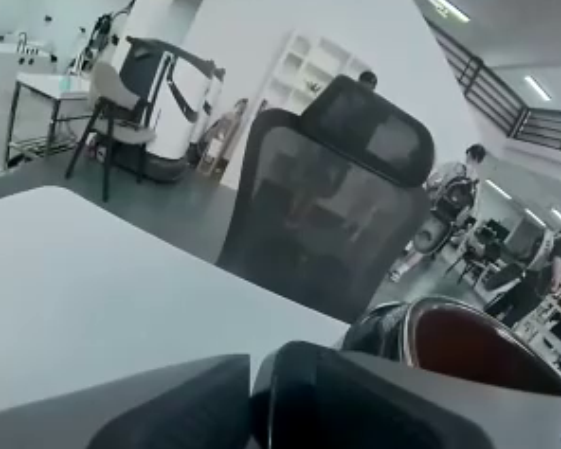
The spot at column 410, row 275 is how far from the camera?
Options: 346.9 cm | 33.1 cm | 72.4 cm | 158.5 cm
346.9 cm
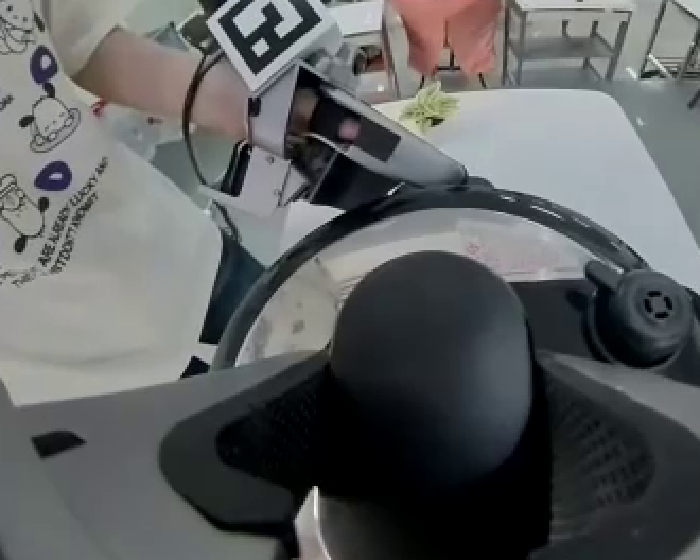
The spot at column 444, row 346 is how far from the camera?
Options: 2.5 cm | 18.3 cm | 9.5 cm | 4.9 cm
9.5 cm
